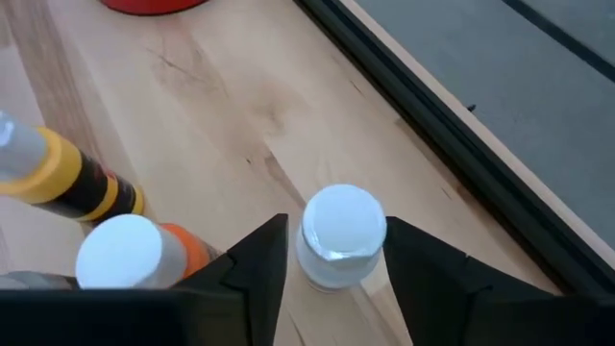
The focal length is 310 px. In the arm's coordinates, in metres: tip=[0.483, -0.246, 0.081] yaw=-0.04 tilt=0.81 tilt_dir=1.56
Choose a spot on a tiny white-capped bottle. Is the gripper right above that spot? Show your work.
Tiny white-capped bottle: at (343, 231)
Spot straight below the gripper: (338, 227)
Error right in the picture ≈ 0.001 m
Error up in the picture ≈ -0.004 m
Picture right, in the arm's axes = (cos(yaw), sin(yaw)) = (cos(-0.04), sin(-0.04)) = (0.999, -0.040)
Picture up, in the arm's axes = (-sin(yaw), cos(yaw)) = (0.040, 0.999)
Move = error right × picture right + error up × picture up = 0.001 × (0.999, -0.040) + (-0.004) × (0.040, 0.999) = (0.001, -0.004) m
New position = tip + move = (0.483, -0.246) + (0.001, -0.004) = (0.484, -0.250) m
Length of the move = √(0.001² + (-0.004)²) = 0.004 m
Lined up (within 0.02 m)? 0.004 < 0.02, so yes
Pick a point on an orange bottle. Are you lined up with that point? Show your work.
Orange bottle: at (145, 252)
Spot straight below the gripper: (338, 227)
Error right in the picture ≈ -0.061 m
Error up in the picture ≈ -0.010 m
Picture right, in the arm's axes = (cos(yaw), sin(yaw)) = (cos(-0.04), sin(-0.04)) = (0.999, -0.040)
Picture up, in the arm's axes = (-sin(yaw), cos(yaw)) = (0.040, 0.999)
Move = error right × picture right + error up × picture up = -0.061 × (0.999, -0.040) + (-0.010) × (0.040, 0.999) = (-0.061, -0.008) m
New position = tip + move = (0.483, -0.246) + (-0.061, -0.008) = (0.422, -0.254) m
Length of the move = √((-0.061)² + (-0.008)²) = 0.062 m
Lined up (within 0.02 m)? 0.062 ≥ 0.02, so no
